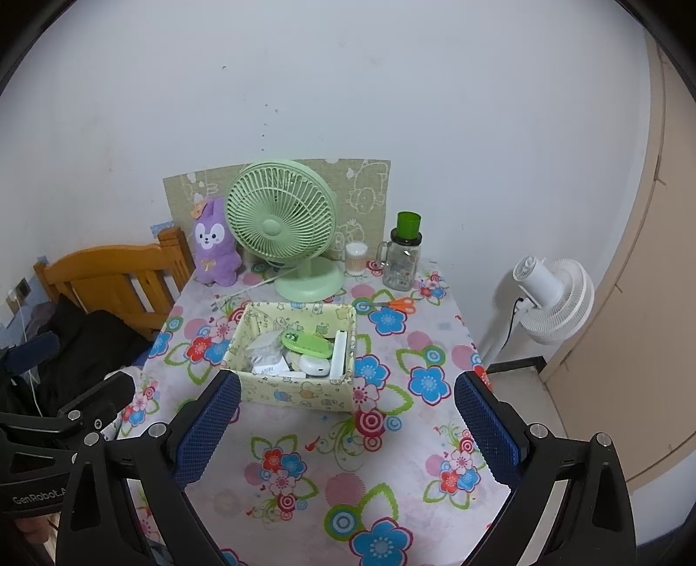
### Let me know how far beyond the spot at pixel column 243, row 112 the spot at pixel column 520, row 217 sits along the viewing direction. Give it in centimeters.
20.2

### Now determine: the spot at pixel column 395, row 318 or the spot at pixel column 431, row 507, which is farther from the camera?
spot at pixel column 395, row 318

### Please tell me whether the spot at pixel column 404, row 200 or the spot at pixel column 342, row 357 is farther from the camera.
spot at pixel column 404, row 200

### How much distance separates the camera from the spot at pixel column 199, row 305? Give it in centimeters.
60.2

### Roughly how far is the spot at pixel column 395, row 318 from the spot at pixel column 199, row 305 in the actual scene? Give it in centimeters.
47.8

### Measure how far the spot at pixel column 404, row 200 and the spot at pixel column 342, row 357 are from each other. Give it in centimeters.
43.9

